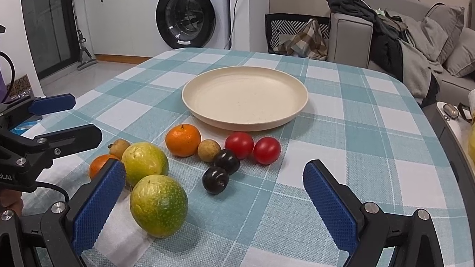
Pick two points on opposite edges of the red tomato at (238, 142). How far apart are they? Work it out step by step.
Actual size ≈ 3.1 cm
Edge pixels: (229, 135), (251, 153)
Apparent size = √((251 - 229)² + (153 - 135)²) = 28 px
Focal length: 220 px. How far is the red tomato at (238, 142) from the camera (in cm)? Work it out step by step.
Depth = focal length × actual size / apparent size = 220 × 3.1 / 28 = 24.4 cm
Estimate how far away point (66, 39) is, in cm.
191.4
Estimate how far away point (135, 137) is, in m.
0.279
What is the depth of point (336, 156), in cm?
22.1
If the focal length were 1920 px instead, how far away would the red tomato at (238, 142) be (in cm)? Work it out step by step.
Depth = focal length × actual size / apparent size = 1920 × 3.1 / 28 = 212.6 cm
